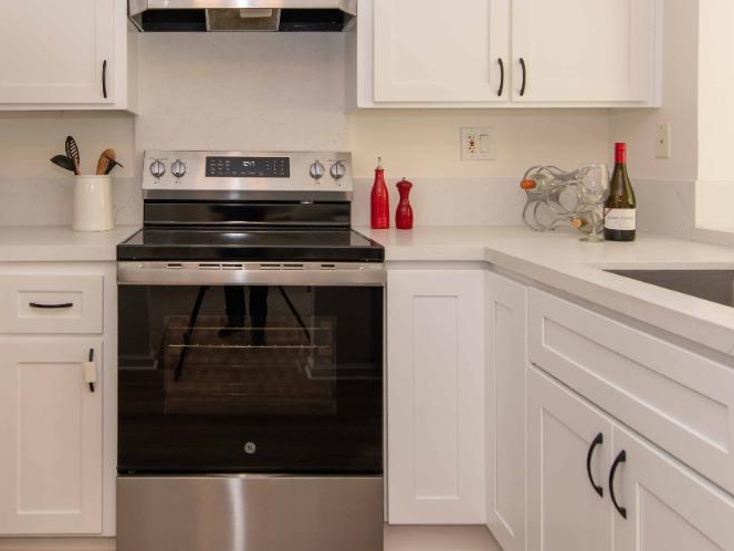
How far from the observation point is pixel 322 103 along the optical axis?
2567 millimetres

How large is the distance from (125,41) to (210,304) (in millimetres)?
892

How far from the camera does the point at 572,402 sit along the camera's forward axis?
5.50 feet

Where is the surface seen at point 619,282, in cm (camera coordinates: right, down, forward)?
(47, 0, 151)

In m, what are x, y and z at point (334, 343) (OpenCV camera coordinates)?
(-0.10, 0.17, 2.06)

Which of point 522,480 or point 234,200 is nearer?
point 522,480

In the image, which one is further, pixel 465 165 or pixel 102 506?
pixel 465 165

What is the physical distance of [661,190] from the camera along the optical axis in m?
2.42

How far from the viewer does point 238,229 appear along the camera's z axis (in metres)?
2.44

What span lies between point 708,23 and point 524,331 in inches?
42.4

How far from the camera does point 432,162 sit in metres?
2.68

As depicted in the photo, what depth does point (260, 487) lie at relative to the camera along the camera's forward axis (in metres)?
2.09

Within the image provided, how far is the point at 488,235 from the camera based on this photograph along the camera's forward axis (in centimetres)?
247

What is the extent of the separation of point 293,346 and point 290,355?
3 centimetres

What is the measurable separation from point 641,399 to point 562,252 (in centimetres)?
66

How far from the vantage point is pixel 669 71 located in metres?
2.36

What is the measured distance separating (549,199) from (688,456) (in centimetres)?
145

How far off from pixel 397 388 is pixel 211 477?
556mm

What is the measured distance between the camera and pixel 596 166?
8.01 feet

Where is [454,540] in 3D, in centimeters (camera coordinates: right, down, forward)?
(23, 73, 230)

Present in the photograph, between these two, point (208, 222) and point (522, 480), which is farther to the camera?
point (208, 222)
